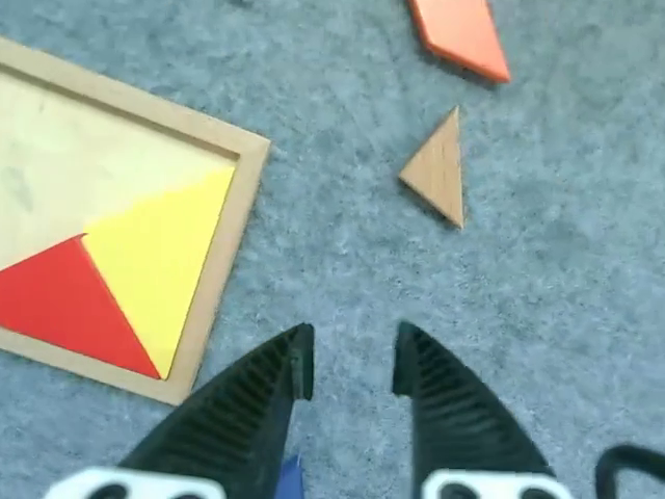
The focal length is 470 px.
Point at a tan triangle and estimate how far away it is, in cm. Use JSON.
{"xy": [442, 167], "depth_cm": 18.3}
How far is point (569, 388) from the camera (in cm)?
20.9
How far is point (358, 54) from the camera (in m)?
0.184
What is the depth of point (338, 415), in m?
0.211
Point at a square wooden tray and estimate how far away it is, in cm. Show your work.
Pixel: (219, 251)
Edge pixels: (47, 364), (137, 88)
Apparent size = sqrt((137 - 47)**2 + (364 - 88)**2) = 290 px
Actual size ~ 12.0 cm
Depth = focal length * actual size / apparent size = 470 * 12.0 / 290 = 19.4 cm
